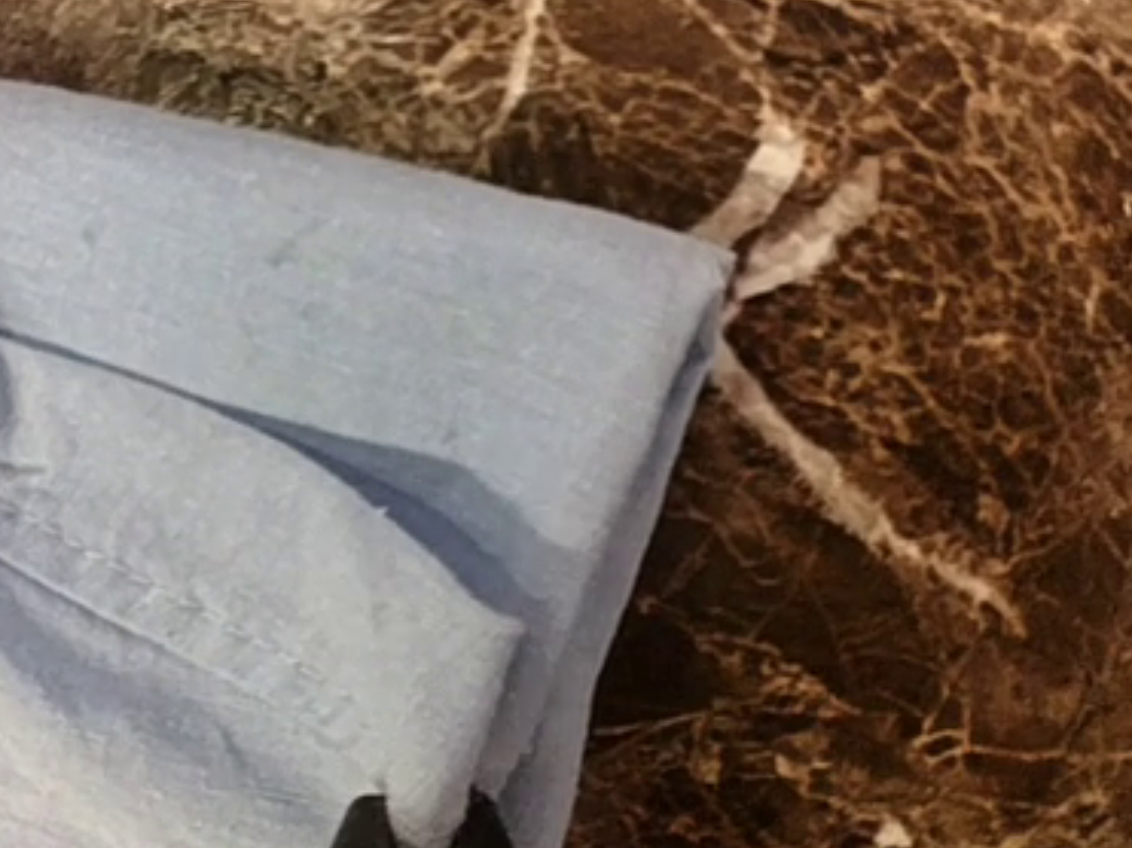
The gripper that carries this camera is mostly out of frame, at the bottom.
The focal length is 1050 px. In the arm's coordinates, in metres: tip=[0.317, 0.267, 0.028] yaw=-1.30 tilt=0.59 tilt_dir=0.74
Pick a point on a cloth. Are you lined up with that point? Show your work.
Cloth: pixel (13, 498)
Going straight down, the gripper lands at: (464, 777)
Offset right in the image ≈ -0.044 m
Offset up in the image ≈ 0.032 m
Image right, in the arm's axes = (cos(yaw), sin(yaw)) = (cos(-1.30), sin(-1.30)) = (0.267, -0.964)
Image up, in the arm's axes = (-sin(yaw), cos(yaw)) = (0.964, 0.267)
Move = offset right * image right + offset up * image up = -0.044 * (0.267, -0.964) + 0.032 * (0.964, 0.267) = (0.019, 0.051) m
New position = tip + move = (0.317, 0.267) + (0.019, 0.051) = (0.336, 0.318) m
Length of the move = sqrt(0.019^2 + 0.051^2) = 0.054 m
Lined up (within 0.02 m)? 0.054 >= 0.02, so no
